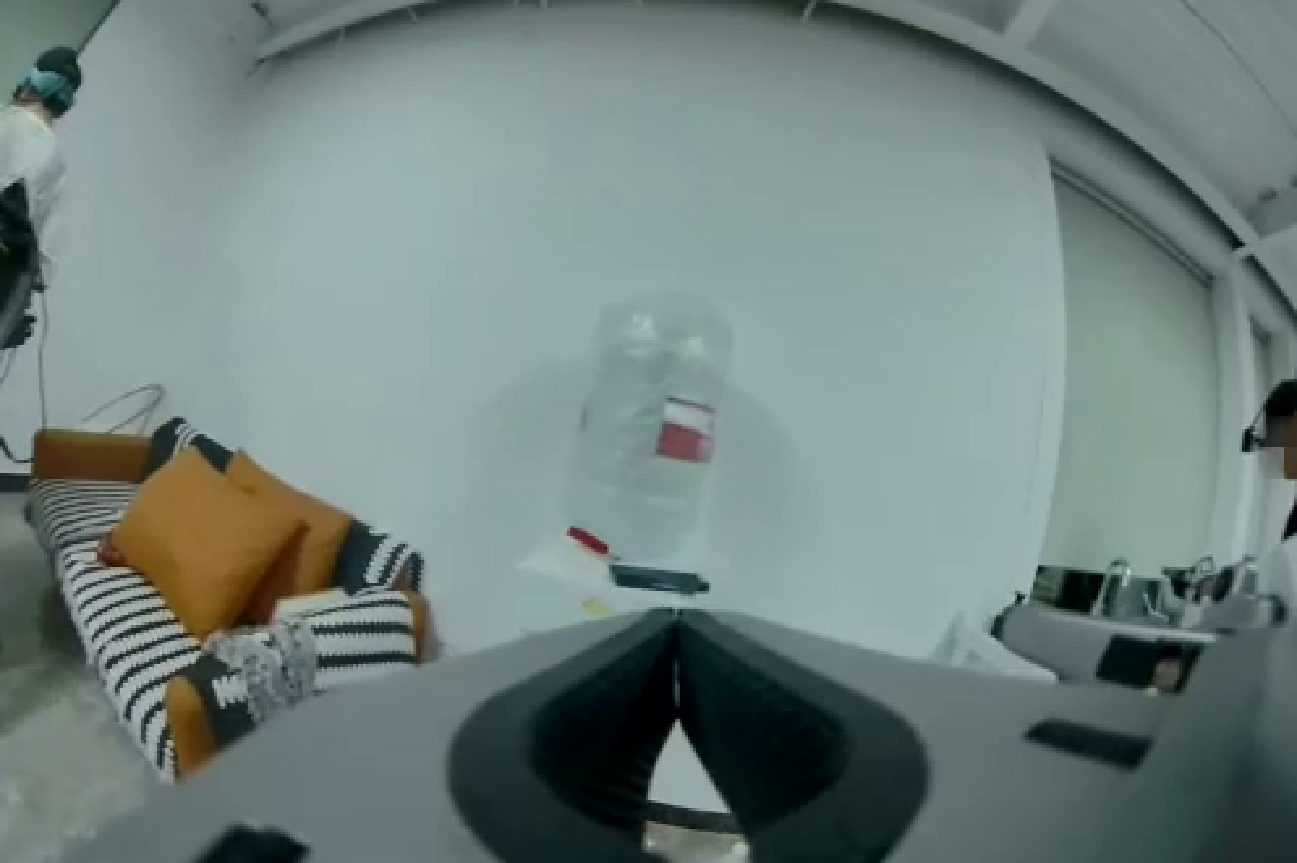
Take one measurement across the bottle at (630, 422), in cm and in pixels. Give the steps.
Physical span ≈ 24.4 cm
Edges: (580, 413), (711, 438)
Apparent span = sqrt((711 - 580)^2 + (438 - 413)^2) = 133 px
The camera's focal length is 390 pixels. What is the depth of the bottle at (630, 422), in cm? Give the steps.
Depth = focal length * physical span / apparent span = 390 * 24.4 / 133 = 71.5 cm
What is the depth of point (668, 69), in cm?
101.8
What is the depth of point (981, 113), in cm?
93.6
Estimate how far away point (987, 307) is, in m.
0.883
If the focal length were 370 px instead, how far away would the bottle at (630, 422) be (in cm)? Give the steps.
Depth = focal length * physical span / apparent span = 370 * 24.4 / 133 = 67.9 cm
